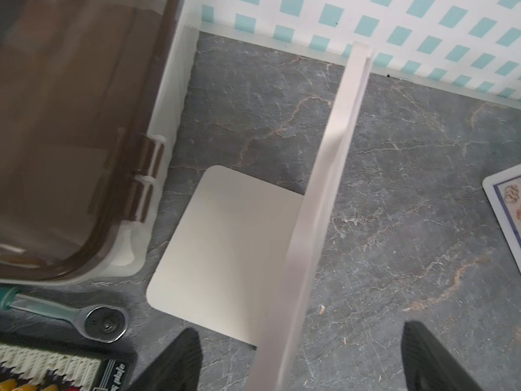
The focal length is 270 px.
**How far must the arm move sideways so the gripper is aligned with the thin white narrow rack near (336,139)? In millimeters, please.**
16mm right or so.

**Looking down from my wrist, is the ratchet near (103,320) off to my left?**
yes

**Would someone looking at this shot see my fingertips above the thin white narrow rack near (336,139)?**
No.

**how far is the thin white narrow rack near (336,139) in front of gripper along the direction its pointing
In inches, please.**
I'd say 2.1in.

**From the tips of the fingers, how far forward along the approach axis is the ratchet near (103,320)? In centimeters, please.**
Approx. 9.5cm.

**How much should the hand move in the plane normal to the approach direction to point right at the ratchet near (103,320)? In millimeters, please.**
You'd move 163mm left and 106mm down.

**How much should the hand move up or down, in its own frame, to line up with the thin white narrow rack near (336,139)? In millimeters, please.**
It's 53mm up.

